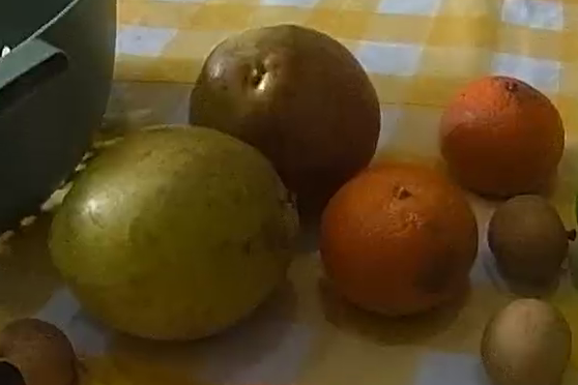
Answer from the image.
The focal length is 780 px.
Moving the brown fruit at (x=45, y=356) the greatest distance sideways to touch a side border, which border, right or left, would it touch?
right
Is the left half of the image free of the brown fruit at (x=45, y=356)?
no
